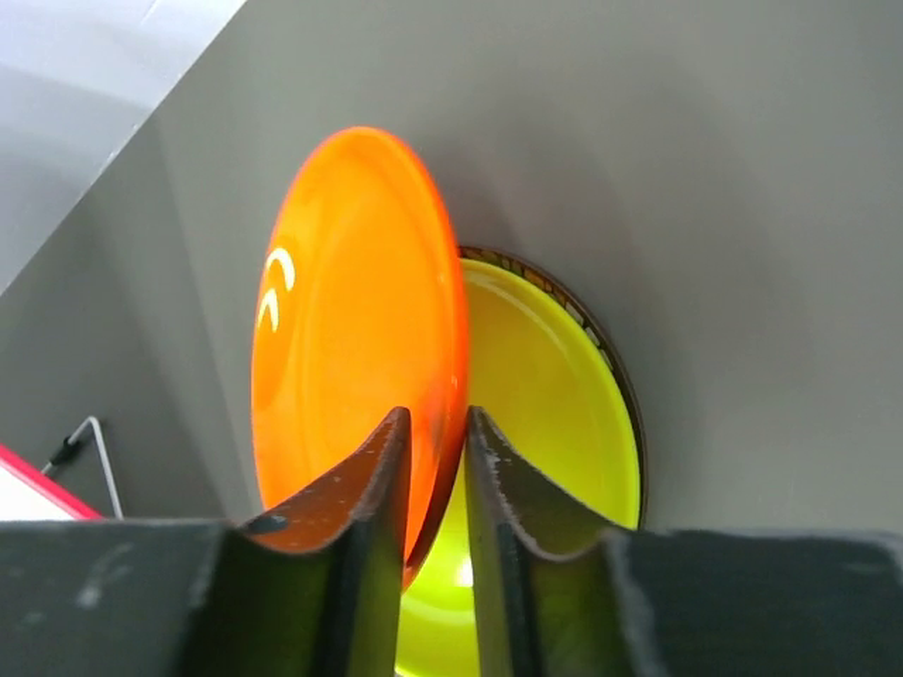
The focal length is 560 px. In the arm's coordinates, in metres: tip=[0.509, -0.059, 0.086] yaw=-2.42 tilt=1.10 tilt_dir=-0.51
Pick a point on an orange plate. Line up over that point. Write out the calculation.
Orange plate: at (361, 306)
Spot straight below the gripper: (514, 417)
Offset right in the image ~ -0.045 m
Offset up in the image ~ 0.038 m
Image right, in the arm's axes = (cos(yaw), sin(yaw)) = (cos(-2.42), sin(-2.42)) = (-0.751, -0.661)
Image up, in the arm's axes = (-sin(yaw), cos(yaw)) = (0.661, -0.751)
Move = offset right * image right + offset up * image up = -0.045 * (-0.751, -0.661) + 0.038 * (0.661, -0.751) = (0.059, 0.001) m
Target = tip + move = (0.509, -0.059) + (0.059, 0.001) = (0.568, -0.058) m
Distance to move = sqrt(0.059**2 + 0.001**2) = 0.059 m
Lined up before moving (within 0.02 m)? 0.059 >= 0.02, so no
